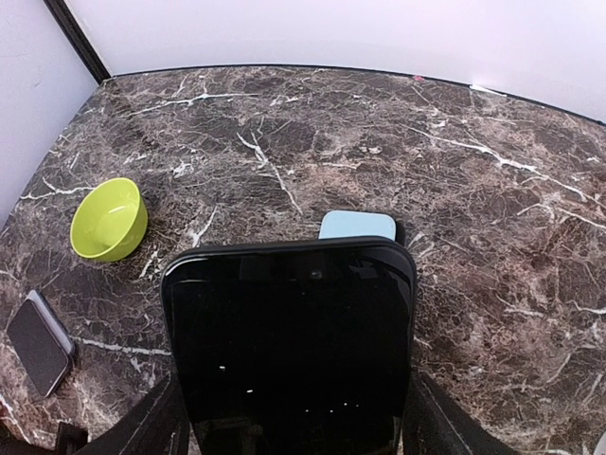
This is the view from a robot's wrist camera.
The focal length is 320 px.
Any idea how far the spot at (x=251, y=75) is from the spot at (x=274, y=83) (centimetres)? 5.7 centimetres.
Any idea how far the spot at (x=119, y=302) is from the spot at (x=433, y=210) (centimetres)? 38.2 centimetres.
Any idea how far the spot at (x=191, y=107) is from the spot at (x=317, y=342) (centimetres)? 50.5 centimetres.
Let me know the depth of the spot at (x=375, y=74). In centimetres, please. 46.9 centimetres.
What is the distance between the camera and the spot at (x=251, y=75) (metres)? 0.516 metres.
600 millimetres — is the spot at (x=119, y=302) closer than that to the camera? Yes.
